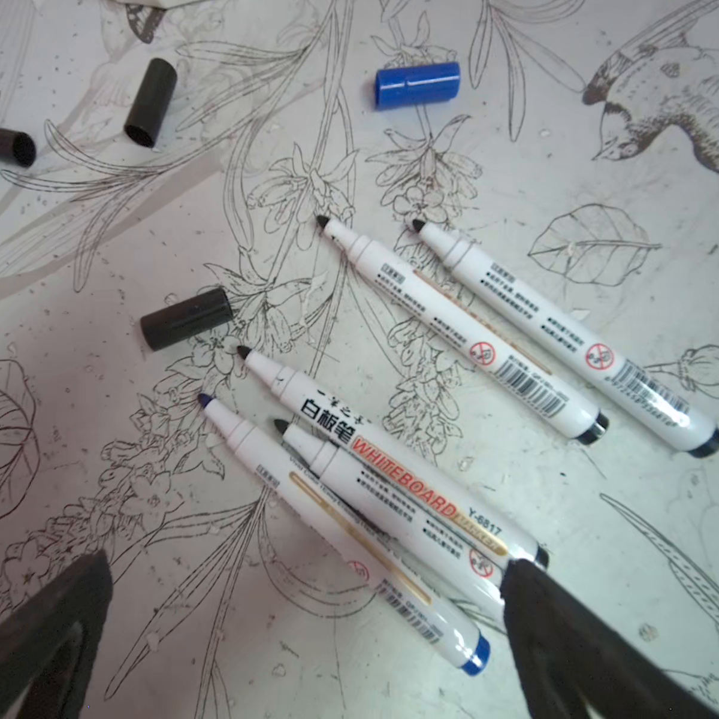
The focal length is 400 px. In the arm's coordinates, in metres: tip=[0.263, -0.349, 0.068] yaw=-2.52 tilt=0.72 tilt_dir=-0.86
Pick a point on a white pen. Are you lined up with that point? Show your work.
White pen: at (682, 425)
Where the gripper would land if it went straight down: (312, 538)
Error right in the image ≈ 0.126 m
Error up in the image ≈ 0.035 m
Image right, in the arm's axes = (cos(yaw), sin(yaw)) = (cos(-2.52), sin(-2.52)) = (-0.813, -0.582)
Image up, in the arm's axes = (-sin(yaw), cos(yaw)) = (0.582, -0.813)
Move = error right · image right + error up · image up = 0.126 · (-0.813, -0.582) + 0.035 · (0.582, -0.813) = (-0.082, -0.102) m
Goal = tip + move = (0.263, -0.349) + (-0.082, -0.102) = (0.181, -0.451) m
Distance to move = √((-0.082)² + (-0.102)²) = 0.131 m
Lined up (within 0.02 m)? 0.131 ≥ 0.02, so no
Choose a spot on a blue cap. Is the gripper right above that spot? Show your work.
Blue cap: at (427, 83)
Where the gripper would land if it went straight down: (312, 538)
Error right in the image ≈ 0.052 m
Error up in the image ≈ 0.171 m
Image right, in the arm's axes = (cos(yaw), sin(yaw)) = (cos(-2.52), sin(-2.52)) = (-0.813, -0.582)
Image up, in the arm's axes = (-sin(yaw), cos(yaw)) = (0.582, -0.813)
Move = error right · image right + error up · image up = 0.052 · (-0.813, -0.582) + 0.171 · (0.582, -0.813) = (0.057, -0.169) m
Goal = tip + move = (0.263, -0.349) + (0.057, -0.169) = (0.320, -0.518) m
Distance to move = √(0.057² + (-0.169)²) = 0.178 m
Lined up (within 0.02 m)? 0.178 ≥ 0.02, so no
